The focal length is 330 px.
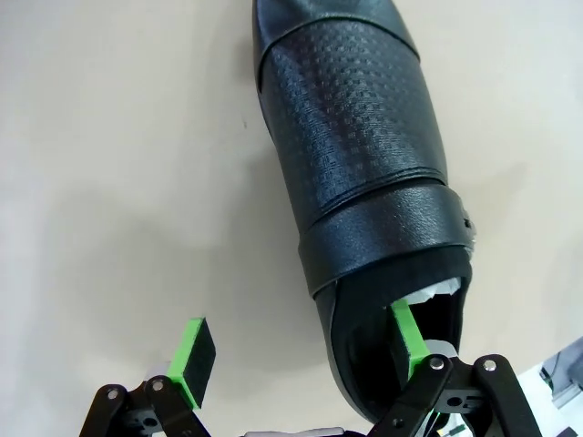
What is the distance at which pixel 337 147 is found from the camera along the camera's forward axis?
0.120 metres

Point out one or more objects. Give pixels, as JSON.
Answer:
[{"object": "white paper stuffing", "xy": [436, 291]}]

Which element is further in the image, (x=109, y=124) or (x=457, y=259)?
(x=109, y=124)

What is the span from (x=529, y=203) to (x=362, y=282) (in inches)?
7.63

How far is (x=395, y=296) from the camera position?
10.5 cm

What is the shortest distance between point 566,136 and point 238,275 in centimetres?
27.7

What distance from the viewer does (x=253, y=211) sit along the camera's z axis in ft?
0.632

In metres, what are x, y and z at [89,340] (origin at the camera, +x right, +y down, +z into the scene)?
(-0.158, 0.091, 0.213)

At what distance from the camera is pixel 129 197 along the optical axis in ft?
0.596

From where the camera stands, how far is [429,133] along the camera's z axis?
0.125 metres

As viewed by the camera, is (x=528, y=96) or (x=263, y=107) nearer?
(x=263, y=107)

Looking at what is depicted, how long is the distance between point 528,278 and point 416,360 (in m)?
0.220

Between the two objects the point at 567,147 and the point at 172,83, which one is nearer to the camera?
the point at 172,83

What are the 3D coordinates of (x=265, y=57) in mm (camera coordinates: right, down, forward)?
(-12, -74, 135)

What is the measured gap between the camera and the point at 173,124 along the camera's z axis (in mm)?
171

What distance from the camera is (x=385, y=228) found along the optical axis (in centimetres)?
10.8

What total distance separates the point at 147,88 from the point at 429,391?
0.624 ft

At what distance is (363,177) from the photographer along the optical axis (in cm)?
11.5
